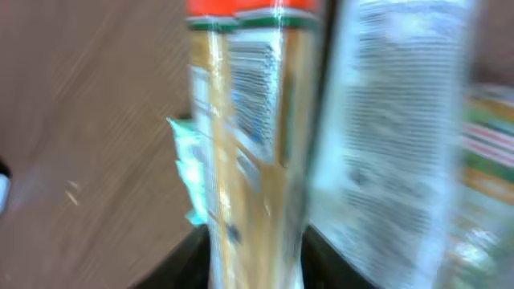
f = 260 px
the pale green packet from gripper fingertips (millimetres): 104
